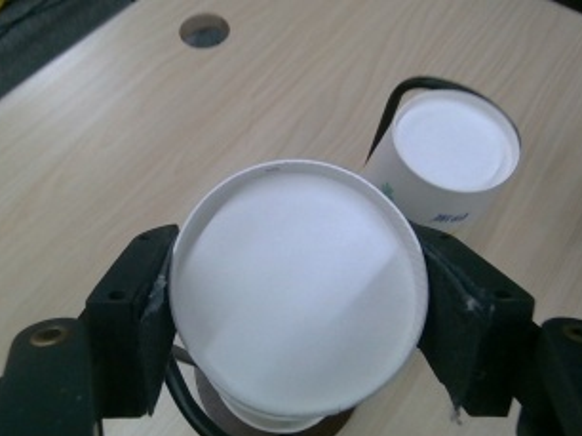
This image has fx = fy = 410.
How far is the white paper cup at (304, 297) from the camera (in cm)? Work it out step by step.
True span ≈ 5.2 cm
Opposite edges: (226, 180), (370, 395)
Span in pixels = √((370 − 226)² + (395 − 180)²) = 259 px
Distance = focal length × true span ÷ span in pixels = 410 × 5.2 ÷ 259 = 8.2 cm
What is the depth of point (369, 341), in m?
0.082
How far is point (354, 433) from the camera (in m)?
0.254
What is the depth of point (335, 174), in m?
0.089
